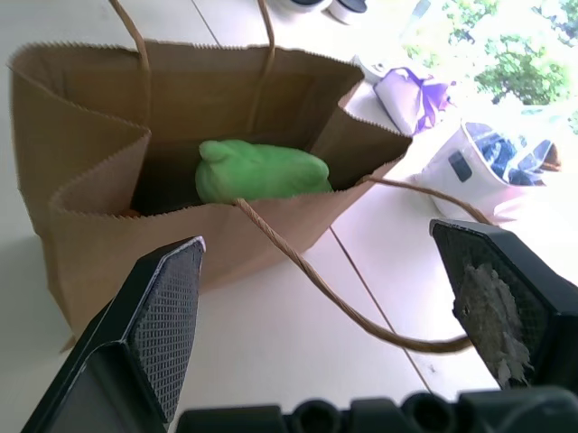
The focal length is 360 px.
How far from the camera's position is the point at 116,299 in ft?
0.224

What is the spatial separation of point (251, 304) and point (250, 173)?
4.31 inches

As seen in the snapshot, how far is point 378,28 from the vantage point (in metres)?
0.691

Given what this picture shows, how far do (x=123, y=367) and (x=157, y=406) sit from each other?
0.043ft

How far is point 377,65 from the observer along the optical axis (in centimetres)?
57.9

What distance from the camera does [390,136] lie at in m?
0.237

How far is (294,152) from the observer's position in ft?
0.785

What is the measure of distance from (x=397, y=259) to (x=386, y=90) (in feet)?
0.872

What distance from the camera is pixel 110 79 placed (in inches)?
6.70

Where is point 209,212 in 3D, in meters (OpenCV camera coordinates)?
(-0.030, -0.002, 0.144)

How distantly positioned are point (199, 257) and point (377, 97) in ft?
1.672

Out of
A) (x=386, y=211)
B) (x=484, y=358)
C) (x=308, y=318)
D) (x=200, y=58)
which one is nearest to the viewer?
(x=484, y=358)

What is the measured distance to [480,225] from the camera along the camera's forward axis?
88 mm

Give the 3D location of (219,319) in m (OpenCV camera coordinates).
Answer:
(-0.048, 0.077, 0.263)

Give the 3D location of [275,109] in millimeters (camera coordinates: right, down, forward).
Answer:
(-7, -79, 264)

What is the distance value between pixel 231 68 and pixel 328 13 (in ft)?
1.698

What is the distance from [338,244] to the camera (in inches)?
14.10

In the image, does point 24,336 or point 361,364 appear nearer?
point 24,336

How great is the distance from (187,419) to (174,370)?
2.5 centimetres

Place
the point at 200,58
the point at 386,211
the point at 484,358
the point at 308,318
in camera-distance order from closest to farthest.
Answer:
the point at 484,358 → the point at 200,58 → the point at 308,318 → the point at 386,211

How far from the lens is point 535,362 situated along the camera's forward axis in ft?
0.206

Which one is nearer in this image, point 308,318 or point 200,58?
point 200,58

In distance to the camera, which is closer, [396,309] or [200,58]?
[200,58]
